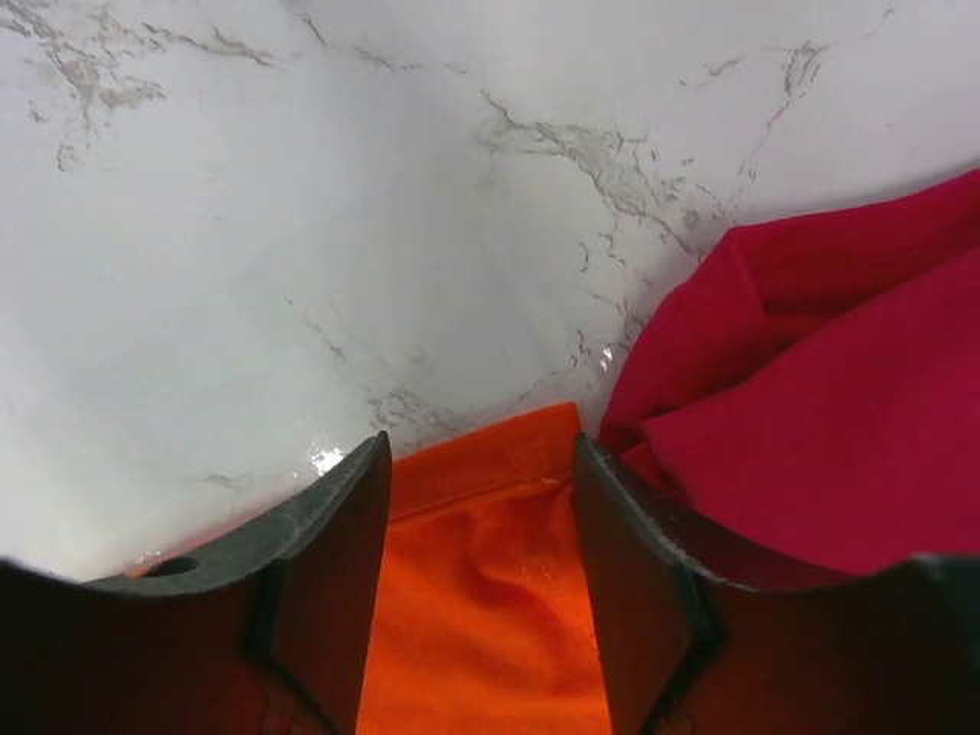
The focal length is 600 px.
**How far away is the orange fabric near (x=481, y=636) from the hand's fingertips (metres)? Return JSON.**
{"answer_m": 0.054}

